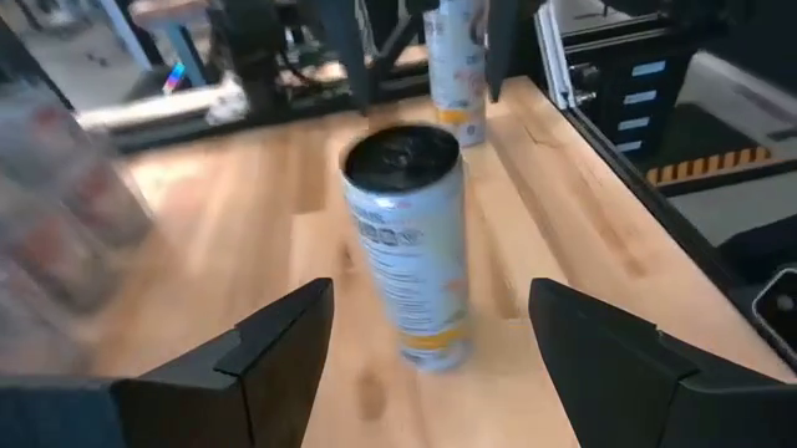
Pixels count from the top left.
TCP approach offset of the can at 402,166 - 7 cm
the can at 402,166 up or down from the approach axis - up
